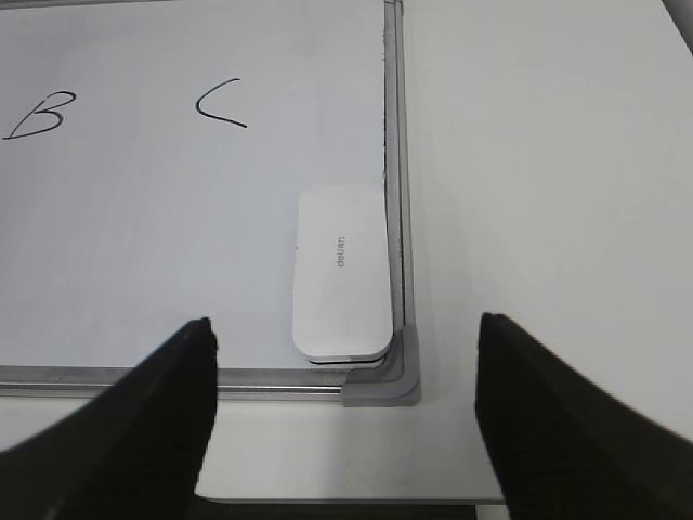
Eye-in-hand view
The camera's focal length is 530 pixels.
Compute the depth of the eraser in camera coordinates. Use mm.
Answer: 352 millimetres
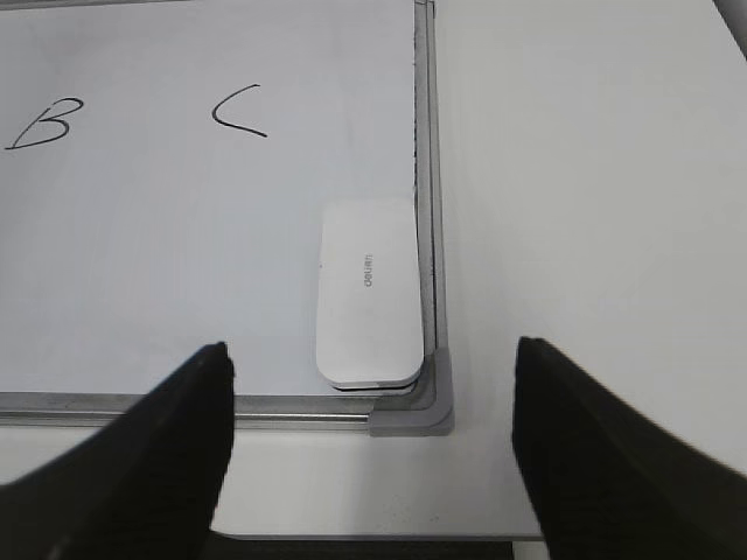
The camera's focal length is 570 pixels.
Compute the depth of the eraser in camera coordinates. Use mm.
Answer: 353 millimetres
